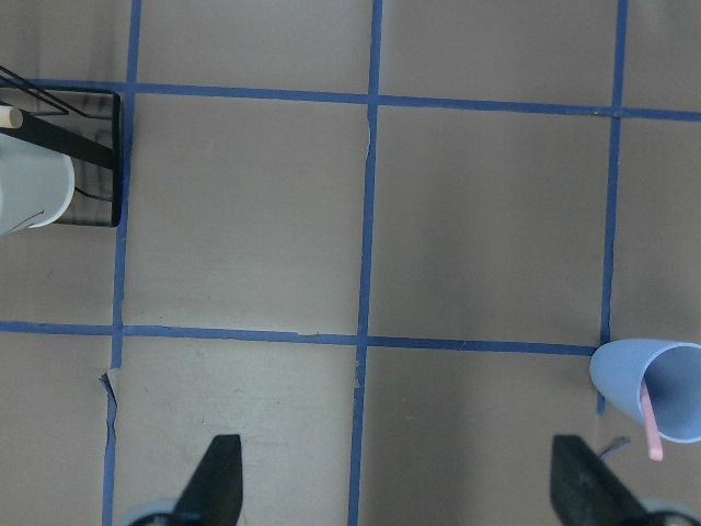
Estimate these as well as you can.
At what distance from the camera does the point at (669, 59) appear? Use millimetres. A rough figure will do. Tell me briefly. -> Close to 508 millimetres.
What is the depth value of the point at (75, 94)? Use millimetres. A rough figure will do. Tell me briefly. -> Maybe 494 millimetres.
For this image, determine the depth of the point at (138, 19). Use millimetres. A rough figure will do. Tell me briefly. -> About 502 millimetres.
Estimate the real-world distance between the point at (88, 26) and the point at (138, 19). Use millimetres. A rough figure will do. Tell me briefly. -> About 51 millimetres, straight-line.
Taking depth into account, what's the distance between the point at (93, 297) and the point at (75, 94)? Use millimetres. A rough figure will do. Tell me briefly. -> I get 200 millimetres.
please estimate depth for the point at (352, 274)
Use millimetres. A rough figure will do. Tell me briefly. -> It's roughly 504 millimetres from the lens.
